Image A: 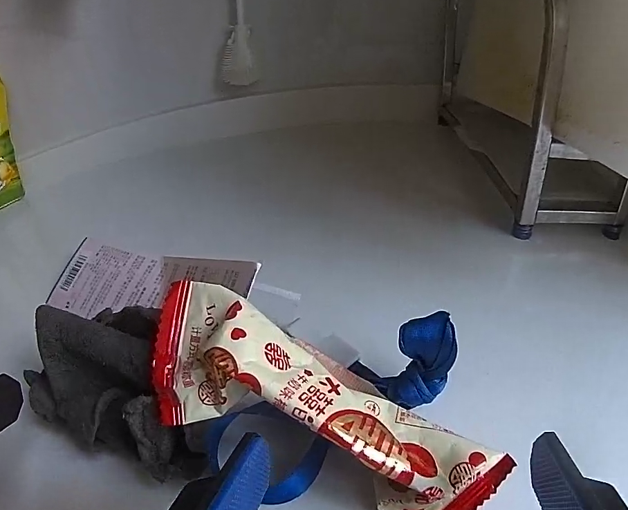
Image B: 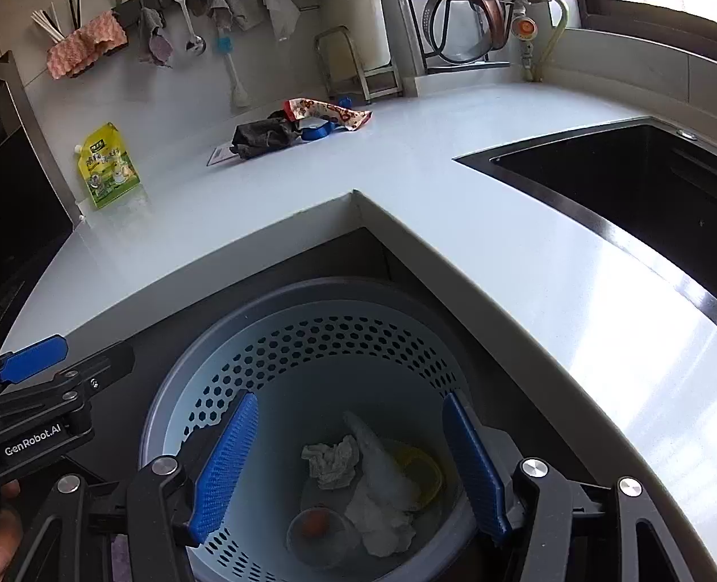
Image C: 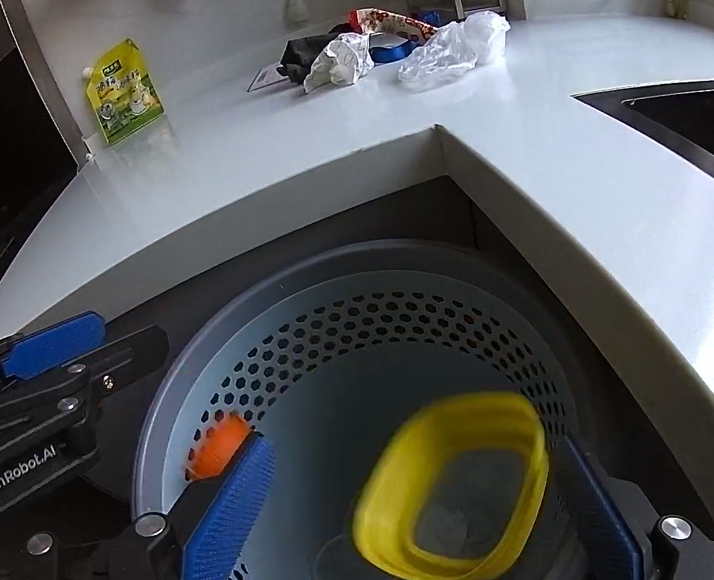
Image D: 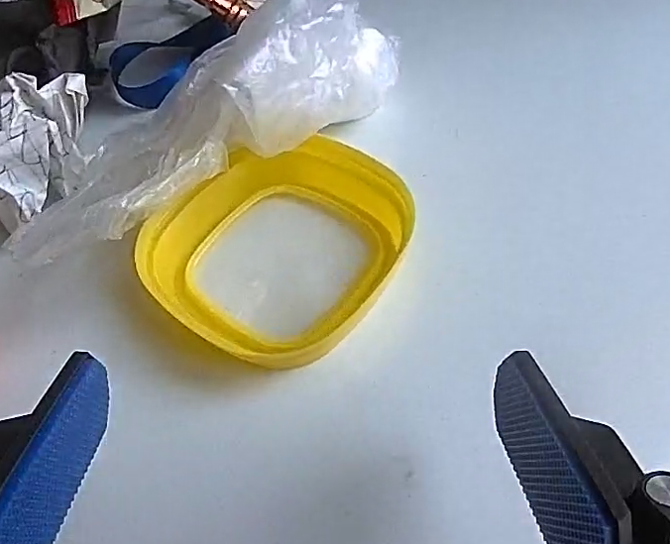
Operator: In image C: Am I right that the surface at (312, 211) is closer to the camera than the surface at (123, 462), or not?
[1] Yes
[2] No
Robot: 1
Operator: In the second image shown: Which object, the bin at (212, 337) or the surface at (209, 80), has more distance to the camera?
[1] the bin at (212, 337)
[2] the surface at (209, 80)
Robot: 2
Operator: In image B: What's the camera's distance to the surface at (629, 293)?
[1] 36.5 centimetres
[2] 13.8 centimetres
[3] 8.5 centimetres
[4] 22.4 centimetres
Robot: 2
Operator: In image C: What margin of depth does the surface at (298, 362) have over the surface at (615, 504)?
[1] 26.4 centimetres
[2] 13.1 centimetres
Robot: 1
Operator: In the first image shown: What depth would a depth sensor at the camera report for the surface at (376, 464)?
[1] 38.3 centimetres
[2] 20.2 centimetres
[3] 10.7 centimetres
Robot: 3
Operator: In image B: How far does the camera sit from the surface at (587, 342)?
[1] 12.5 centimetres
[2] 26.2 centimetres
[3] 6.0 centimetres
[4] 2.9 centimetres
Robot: 1
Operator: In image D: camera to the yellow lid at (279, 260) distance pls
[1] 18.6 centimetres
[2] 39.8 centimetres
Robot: 1
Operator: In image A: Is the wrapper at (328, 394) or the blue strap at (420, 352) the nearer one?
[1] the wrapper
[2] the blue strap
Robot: 1
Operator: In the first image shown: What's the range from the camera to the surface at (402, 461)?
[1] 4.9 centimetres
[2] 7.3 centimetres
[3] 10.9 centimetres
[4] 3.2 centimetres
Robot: 3
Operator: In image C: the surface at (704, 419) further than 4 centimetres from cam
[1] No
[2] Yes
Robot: 2
